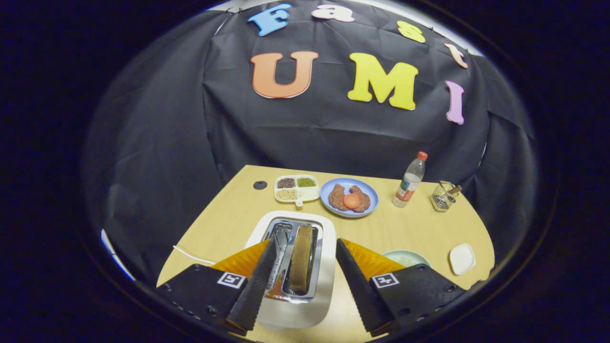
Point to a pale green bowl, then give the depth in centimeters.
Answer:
[407,258], 26.6 centimeters

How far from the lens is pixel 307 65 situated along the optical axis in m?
0.532

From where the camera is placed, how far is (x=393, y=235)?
0.372 metres

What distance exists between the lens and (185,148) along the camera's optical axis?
0.520 metres

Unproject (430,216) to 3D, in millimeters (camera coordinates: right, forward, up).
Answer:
(461, 427, -184)

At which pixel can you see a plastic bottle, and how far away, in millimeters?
[410, 181], 428 millimeters

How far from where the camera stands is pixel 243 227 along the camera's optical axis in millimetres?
375

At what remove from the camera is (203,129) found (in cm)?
59.5

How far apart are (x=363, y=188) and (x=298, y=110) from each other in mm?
486

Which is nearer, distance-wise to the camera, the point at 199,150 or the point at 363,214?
the point at 363,214

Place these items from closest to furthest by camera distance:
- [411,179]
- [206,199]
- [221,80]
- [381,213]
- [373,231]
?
1. [373,231]
2. [411,179]
3. [381,213]
4. [221,80]
5. [206,199]

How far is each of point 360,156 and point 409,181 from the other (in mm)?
353

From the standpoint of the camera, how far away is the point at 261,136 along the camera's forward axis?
704mm

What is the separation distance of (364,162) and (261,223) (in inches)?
26.62

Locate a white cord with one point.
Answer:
[190, 256]

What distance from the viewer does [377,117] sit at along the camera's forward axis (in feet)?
2.110

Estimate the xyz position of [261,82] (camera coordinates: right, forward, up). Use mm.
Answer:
(-227, 568, 502)

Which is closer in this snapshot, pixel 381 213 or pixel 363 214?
pixel 363 214

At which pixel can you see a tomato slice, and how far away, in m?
[351, 200], 0.484 m

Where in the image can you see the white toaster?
(295,267)

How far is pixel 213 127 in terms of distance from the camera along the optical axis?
64.5 cm

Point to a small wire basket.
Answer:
(443, 195)

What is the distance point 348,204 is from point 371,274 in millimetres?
406
